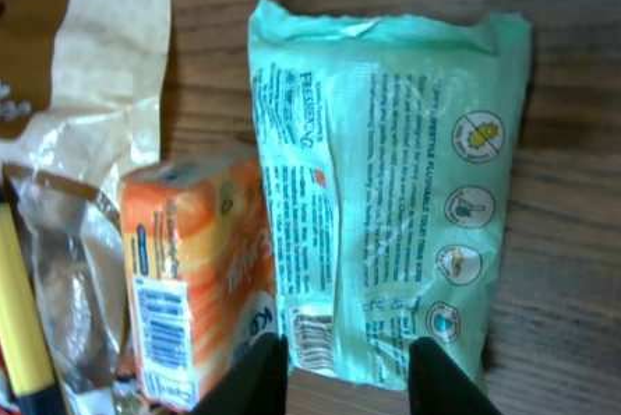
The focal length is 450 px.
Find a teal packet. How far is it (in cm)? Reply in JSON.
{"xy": [388, 94], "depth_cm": 11.2}
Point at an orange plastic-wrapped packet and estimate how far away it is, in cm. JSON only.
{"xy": [193, 206], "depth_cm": 11.5}
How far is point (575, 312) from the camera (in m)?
0.138
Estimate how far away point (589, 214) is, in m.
0.129
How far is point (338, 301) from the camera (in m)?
0.136
